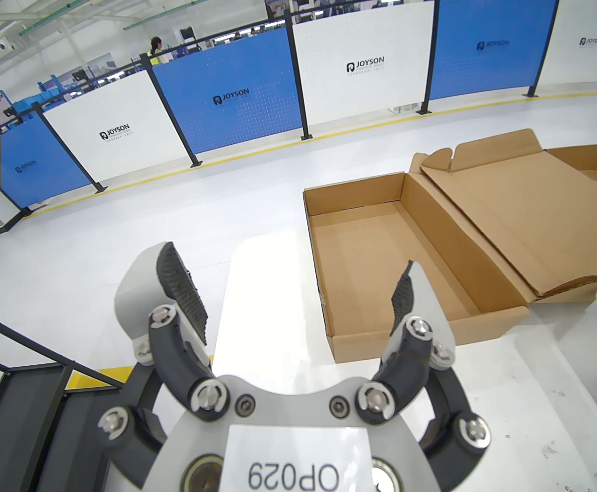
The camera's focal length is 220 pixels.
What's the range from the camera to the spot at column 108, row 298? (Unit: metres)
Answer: 1.459 metres
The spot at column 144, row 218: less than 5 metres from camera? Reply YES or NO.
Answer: YES
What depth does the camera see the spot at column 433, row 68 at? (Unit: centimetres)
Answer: 218.5 centimetres
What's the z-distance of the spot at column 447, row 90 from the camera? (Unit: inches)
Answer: 91.6 inches
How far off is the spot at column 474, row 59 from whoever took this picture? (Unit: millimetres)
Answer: 2119 millimetres
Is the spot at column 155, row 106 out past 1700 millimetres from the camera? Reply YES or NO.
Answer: YES
